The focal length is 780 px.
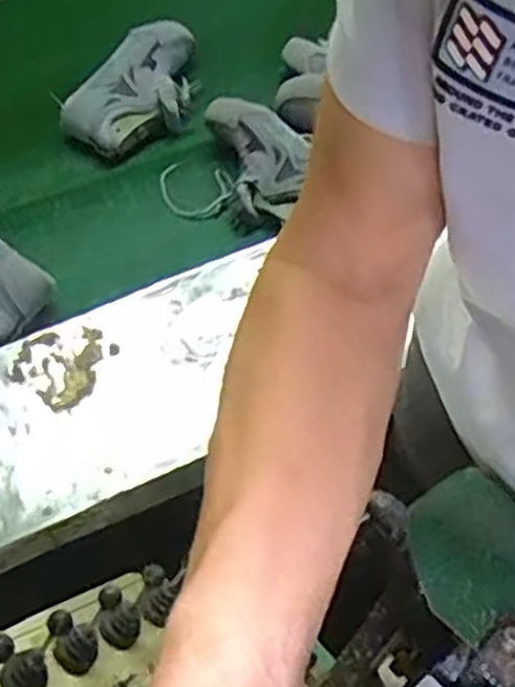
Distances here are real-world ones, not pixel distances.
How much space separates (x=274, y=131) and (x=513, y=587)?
2.432 feet

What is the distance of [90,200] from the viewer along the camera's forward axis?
1079 millimetres

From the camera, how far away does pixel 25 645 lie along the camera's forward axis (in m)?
0.70

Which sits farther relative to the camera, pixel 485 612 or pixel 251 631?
pixel 485 612

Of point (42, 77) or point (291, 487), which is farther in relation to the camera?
point (42, 77)

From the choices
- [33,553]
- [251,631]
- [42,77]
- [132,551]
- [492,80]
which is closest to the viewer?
[492,80]

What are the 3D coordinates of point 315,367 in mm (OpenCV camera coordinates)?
(28, 12, 393)

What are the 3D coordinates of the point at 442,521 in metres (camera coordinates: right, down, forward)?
(0.108, 0.104, 0.476)

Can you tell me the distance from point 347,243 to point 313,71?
825 mm

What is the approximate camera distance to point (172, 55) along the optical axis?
1139 mm

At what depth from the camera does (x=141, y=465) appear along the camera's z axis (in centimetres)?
82.1

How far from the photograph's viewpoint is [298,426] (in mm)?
386

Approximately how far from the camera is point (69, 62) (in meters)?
1.29

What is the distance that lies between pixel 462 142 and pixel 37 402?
66.6 centimetres

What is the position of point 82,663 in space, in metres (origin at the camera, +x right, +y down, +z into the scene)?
(-0.157, 0.284, 0.704)

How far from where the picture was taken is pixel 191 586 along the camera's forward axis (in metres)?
0.35

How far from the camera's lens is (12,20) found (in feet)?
4.13

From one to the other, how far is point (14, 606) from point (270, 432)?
0.69m

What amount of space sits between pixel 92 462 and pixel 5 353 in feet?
0.56

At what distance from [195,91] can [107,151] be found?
0.18 m

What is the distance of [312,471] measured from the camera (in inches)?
15.05

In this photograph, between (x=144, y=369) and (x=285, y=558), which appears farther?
(x=144, y=369)

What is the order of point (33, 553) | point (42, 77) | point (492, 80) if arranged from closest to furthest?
point (492, 80) < point (33, 553) < point (42, 77)
